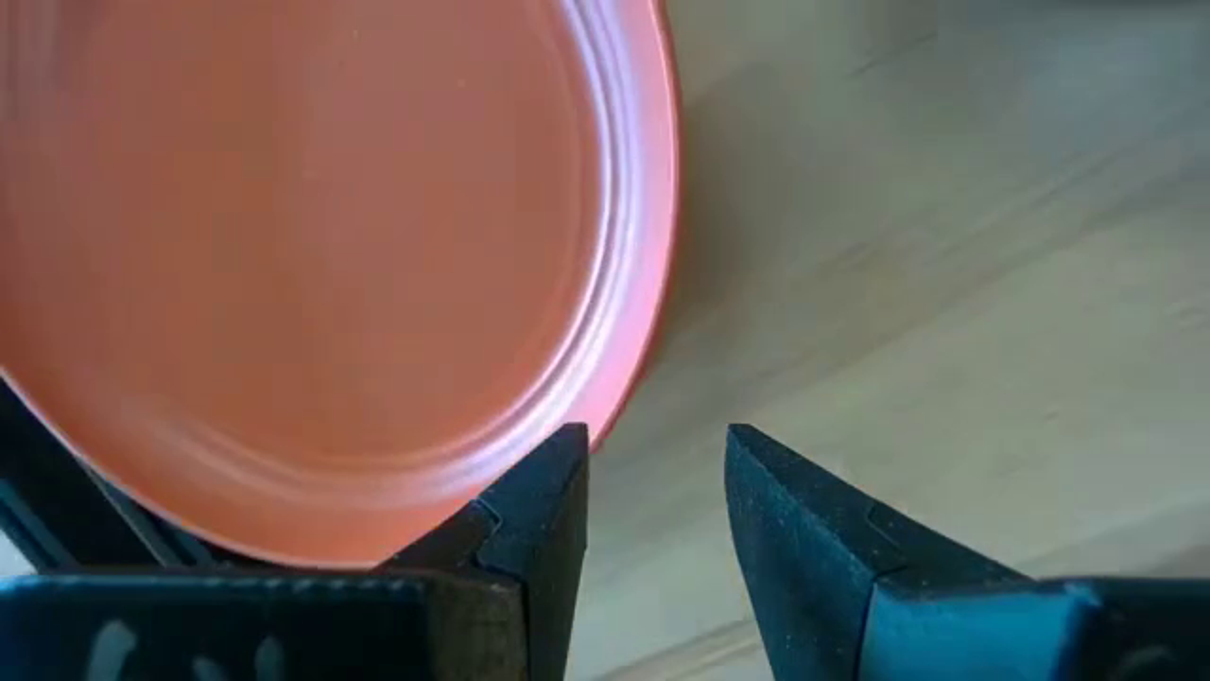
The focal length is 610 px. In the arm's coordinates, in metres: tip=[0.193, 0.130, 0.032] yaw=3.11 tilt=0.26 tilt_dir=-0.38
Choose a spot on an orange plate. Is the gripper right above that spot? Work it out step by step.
Orange plate: pixel (337, 199)
Where the gripper would land: (695, 375)
Offset right in the picture ≈ -0.091 m
Offset up in the picture ≈ 0.043 m
Picture right, in the arm's axes = (cos(yaw), sin(yaw)) = (cos(3.11), sin(3.11)) = (-1.000, 0.032)
Picture up, in the arm's axes = (-sin(yaw), cos(yaw)) = (-0.032, -1.000)
Move = offset right × picture right + offset up × picture up = -0.091 × (-1.000, 0.032) + 0.043 × (-0.032, -1.000) = (0.090, -0.046) m
Goal = tip + move = (0.193, 0.130) + (0.090, -0.046) = (0.283, 0.084) m
Distance to move = √(0.090² + (-0.046)²) = 0.101 m
Lined up (within 0.02 m)? 0.101 ≥ 0.02, so no
